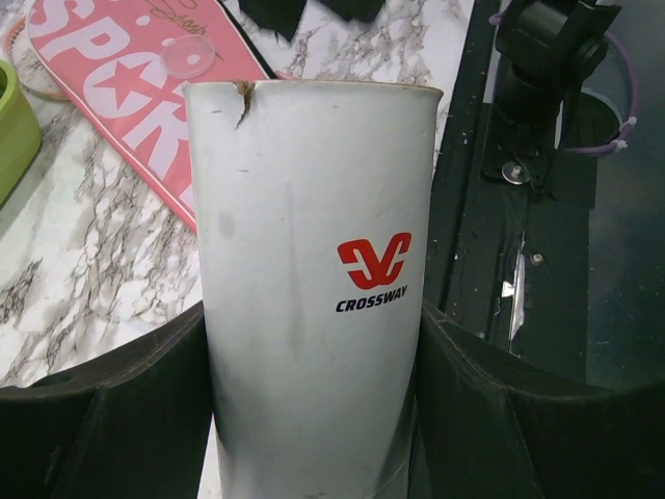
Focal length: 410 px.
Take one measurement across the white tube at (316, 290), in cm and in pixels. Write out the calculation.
True size ≈ 5.6 cm
Endpoints: (204, 290), (421, 290)
Size in pixels = 421 − 204 = 217 px
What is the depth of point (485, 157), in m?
0.44
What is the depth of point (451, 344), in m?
0.10
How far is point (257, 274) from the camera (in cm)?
8.8
